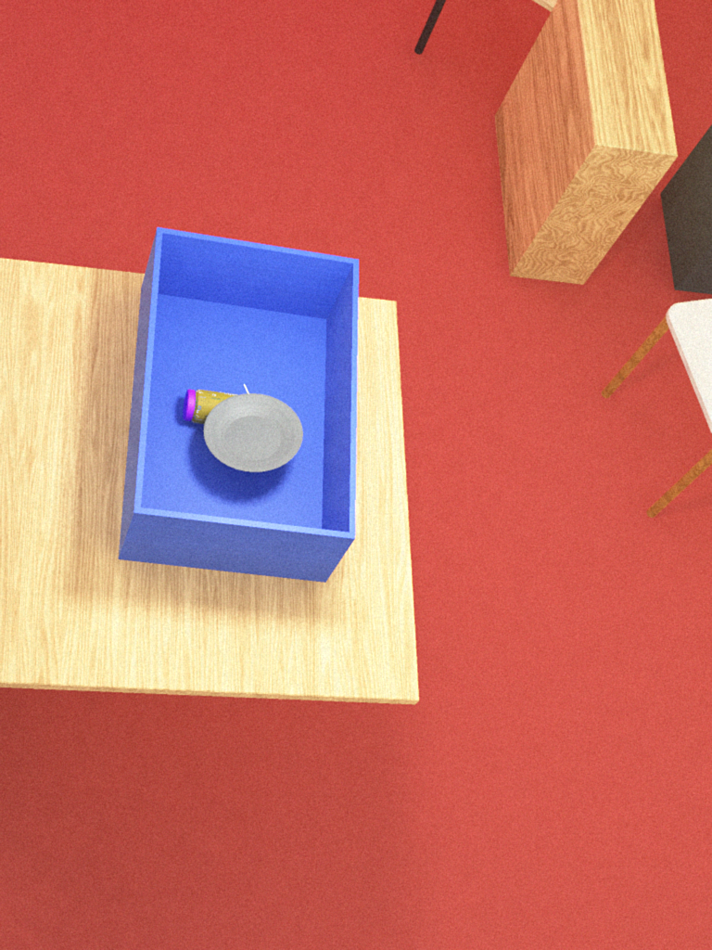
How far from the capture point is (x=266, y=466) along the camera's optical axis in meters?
2.95

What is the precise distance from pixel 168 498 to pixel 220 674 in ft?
1.18

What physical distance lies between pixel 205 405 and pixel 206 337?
20.2 centimetres

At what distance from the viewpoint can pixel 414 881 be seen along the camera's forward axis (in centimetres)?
373.0

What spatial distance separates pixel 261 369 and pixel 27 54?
5.895ft

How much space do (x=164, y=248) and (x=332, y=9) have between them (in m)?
2.09

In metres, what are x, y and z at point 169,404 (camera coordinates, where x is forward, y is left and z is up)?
(3.069, 0.369, 0.138)

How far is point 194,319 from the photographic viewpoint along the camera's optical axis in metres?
3.17

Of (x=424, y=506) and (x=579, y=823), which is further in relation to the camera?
(x=424, y=506)

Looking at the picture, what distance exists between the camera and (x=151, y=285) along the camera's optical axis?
293.9 cm

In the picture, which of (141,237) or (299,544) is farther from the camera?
(141,237)

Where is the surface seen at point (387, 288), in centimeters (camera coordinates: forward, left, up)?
(443.8, -8.9, 53.0)

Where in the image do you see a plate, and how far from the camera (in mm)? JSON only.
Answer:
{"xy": [253, 432], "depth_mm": 3005}

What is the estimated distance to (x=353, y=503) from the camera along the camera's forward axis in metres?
2.84

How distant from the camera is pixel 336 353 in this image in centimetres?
311.5

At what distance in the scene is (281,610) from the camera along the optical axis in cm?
295.0

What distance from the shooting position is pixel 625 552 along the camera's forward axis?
4.28 meters

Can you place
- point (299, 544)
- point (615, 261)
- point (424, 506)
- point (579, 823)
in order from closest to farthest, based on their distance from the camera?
point (299, 544) < point (579, 823) < point (424, 506) < point (615, 261)
